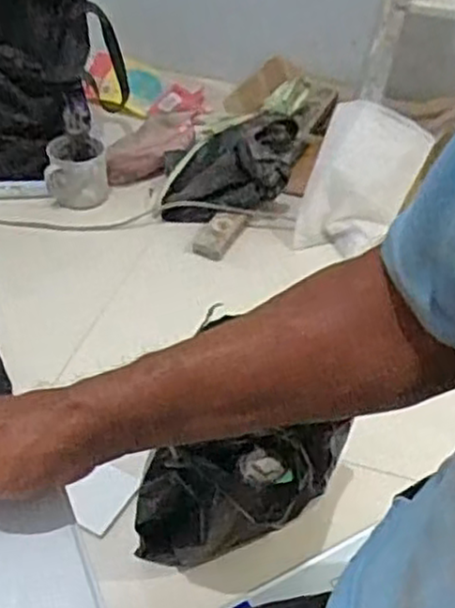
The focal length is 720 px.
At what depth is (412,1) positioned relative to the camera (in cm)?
120.4

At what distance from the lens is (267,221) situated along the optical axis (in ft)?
4.315

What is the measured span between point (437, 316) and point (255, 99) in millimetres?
1116

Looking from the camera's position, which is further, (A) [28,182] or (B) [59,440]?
(A) [28,182]

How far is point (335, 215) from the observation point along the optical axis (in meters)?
1.251

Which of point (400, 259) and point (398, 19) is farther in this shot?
point (398, 19)

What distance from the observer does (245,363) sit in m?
0.426

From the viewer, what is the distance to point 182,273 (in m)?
1.228

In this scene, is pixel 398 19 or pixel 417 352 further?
pixel 398 19

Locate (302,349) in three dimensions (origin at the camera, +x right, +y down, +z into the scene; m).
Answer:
(0.044, 0.028, 0.424)

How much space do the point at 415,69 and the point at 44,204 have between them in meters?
0.841

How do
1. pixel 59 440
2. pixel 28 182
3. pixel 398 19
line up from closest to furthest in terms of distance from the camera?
pixel 59 440 < pixel 398 19 < pixel 28 182

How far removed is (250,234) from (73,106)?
0.397m

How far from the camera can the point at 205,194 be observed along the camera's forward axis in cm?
131.0

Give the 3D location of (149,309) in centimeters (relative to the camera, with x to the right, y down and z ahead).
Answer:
(-12.9, 1.3, 120.1)

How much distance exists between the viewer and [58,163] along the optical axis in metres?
1.262

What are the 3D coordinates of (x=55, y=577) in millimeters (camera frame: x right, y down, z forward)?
(-108, 171, 425)

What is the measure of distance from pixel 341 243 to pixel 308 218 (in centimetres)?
7.1

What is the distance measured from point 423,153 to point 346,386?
90.5 centimetres

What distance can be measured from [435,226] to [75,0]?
3.676 ft

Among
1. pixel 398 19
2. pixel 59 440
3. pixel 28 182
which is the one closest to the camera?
pixel 59 440

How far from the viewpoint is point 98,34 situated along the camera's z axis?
1.555 meters

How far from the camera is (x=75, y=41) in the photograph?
4.477ft
